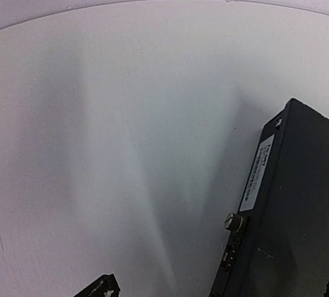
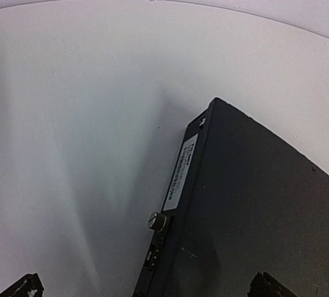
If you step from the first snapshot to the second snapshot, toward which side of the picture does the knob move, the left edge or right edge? Left edge
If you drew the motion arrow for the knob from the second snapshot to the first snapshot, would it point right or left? Right
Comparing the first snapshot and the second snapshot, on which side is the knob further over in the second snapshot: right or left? Left
